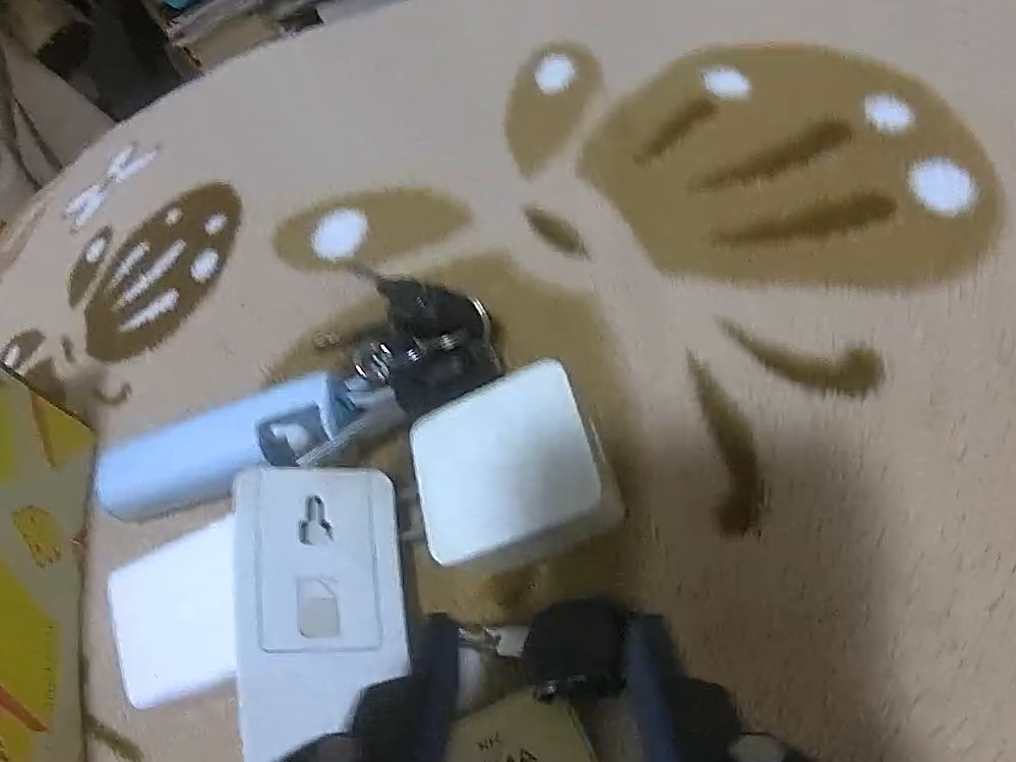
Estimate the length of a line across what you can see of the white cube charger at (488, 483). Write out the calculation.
Actual size ≈ 5.3 cm
Edges: (422, 514), (595, 435)
Size in pixels = √((595 − 422)² + (514 − 435)²) = 190 px
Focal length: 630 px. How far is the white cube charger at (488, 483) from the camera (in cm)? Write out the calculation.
Distance from the camera = focal length × actual size ÷ size in pixels = 630 × 5.3 ÷ 190 = 17.6 cm
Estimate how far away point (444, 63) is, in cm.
28.8
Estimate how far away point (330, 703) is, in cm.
15.2
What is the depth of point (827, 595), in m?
0.151
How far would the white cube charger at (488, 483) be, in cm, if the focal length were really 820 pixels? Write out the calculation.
Distance from the camera = focal length × actual size ÷ size in pixels = 820 × 5.3 ÷ 190 = 22.9 cm
